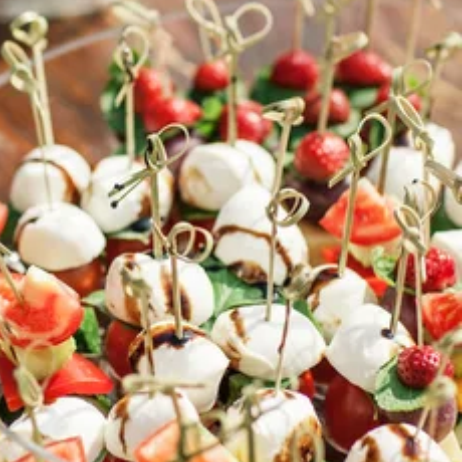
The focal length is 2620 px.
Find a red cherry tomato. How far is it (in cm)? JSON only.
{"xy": [346, 412], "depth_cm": 65.4}
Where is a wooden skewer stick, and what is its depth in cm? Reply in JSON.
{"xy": [356, 175], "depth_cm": 65.2}
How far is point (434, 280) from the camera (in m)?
0.67
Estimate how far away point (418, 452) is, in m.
0.61
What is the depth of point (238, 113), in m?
0.73
